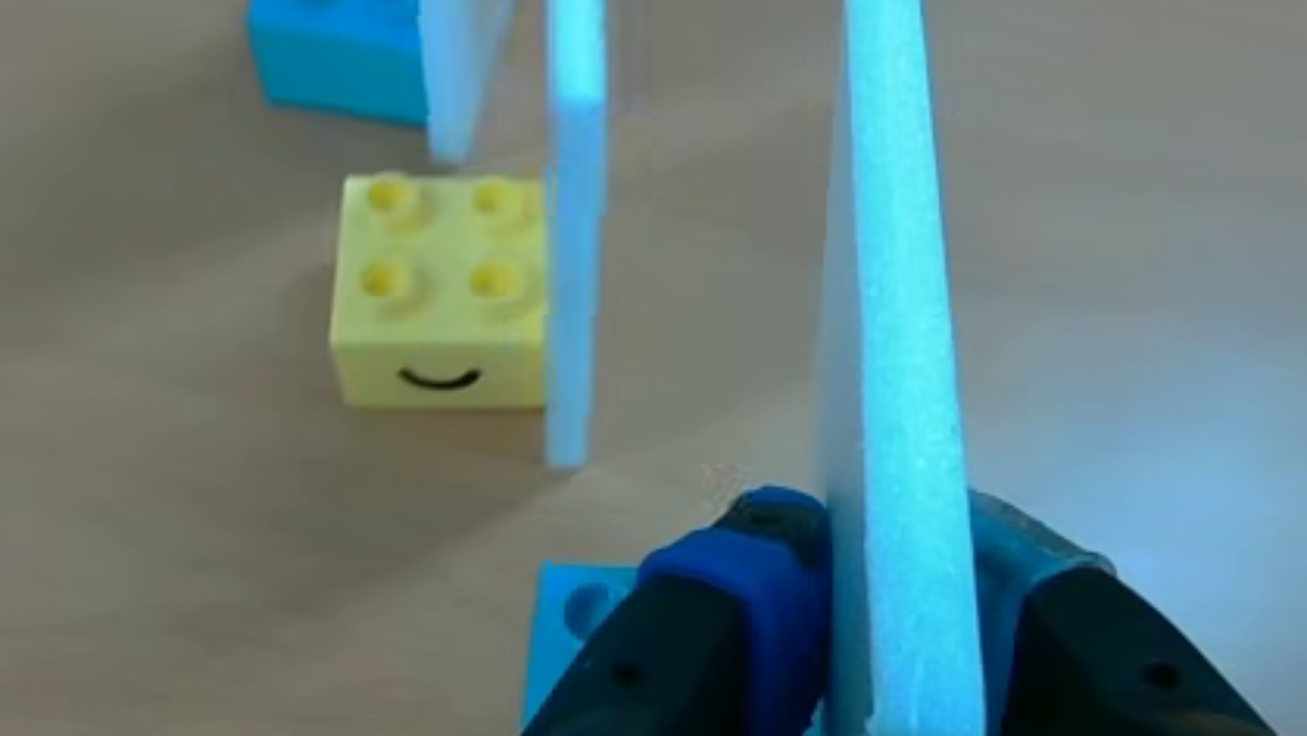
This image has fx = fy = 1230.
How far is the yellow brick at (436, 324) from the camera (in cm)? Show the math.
Real size ≈ 3.5 cm
Endpoints: (436, 176), (436, 410)
Size in pixels = 410 - 176 = 234 px
Depth = focal length * real size / size in pixels = 1230 * 3.5 / 234 = 18.4 cm
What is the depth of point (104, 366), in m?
0.187
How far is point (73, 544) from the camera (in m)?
0.174
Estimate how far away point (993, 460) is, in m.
0.208
